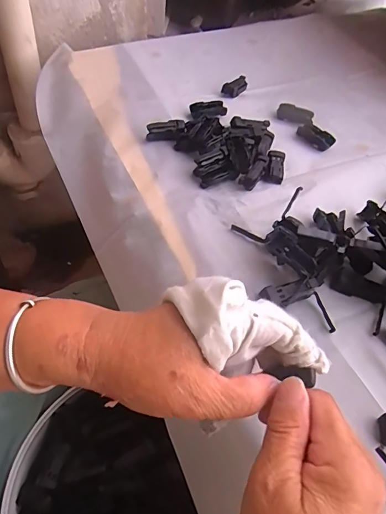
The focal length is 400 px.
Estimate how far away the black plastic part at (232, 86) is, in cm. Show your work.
Edge pixels: (221, 94), (247, 82)
Actual span: about 3.9 cm
Span in the image = sqrt((247 - 221)^2 + (94 - 82)^2) = 29 px
Depth = focal length * actual span / span in the image = 400 * 3.9 / 29 = 53.8 cm
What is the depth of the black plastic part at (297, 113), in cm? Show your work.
Edge pixels: (277, 109), (312, 119)
Actual span: about 4.8 cm
Span in the image = sqrt((312 - 277)^2 + (119 - 109)^2) = 36 px
Depth = focal length * actual span / span in the image = 400 * 4.8 / 36 = 53.3 cm
